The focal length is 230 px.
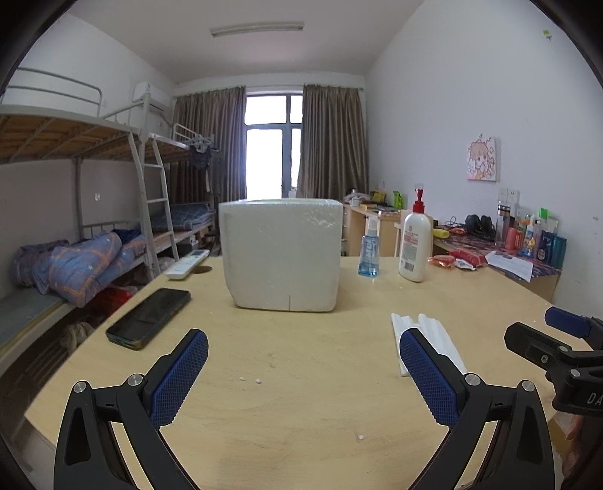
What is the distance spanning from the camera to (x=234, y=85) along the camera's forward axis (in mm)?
2990

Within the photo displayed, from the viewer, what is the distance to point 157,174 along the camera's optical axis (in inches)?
119.96

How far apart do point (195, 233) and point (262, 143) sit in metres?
1.856

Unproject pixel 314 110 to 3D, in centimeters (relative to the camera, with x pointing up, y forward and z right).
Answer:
(246.7, 319.4, 18.9)

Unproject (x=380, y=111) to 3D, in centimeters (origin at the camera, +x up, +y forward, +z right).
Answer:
(217.4, 269.7, 110.5)

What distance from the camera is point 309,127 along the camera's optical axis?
328.4 centimetres

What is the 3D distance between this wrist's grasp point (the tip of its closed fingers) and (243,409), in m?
0.121

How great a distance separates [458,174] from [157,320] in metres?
1.918

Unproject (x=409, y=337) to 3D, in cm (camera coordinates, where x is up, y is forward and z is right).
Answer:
(-3.5, 9.8, 5.0)

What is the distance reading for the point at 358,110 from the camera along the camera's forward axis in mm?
3208

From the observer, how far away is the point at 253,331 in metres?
0.297

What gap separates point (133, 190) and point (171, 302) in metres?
3.218

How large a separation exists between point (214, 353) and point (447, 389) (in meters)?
0.253

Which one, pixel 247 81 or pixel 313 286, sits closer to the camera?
pixel 313 286

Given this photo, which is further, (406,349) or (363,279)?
(363,279)

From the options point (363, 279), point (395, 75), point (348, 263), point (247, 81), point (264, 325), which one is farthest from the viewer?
point (247, 81)

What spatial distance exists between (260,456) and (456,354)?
0.243m

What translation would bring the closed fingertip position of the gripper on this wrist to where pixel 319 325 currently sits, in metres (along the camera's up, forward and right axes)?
(-0.053, 0.188, 0.023)

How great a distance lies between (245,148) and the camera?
11.132ft

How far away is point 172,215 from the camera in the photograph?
292.2cm

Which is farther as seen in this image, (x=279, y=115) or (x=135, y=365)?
(x=279, y=115)

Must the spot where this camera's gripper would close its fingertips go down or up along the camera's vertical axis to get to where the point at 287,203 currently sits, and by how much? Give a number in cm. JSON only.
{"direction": "up", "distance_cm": 11.4}

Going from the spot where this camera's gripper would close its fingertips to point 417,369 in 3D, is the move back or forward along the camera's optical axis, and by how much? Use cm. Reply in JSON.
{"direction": "back", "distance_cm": 4.5}

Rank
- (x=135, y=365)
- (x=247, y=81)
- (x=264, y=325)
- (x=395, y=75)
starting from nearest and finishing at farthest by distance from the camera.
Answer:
(x=135, y=365)
(x=264, y=325)
(x=395, y=75)
(x=247, y=81)

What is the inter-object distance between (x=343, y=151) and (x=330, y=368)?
375.8 cm

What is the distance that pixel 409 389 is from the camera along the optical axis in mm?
194

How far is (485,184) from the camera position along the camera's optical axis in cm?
109.9
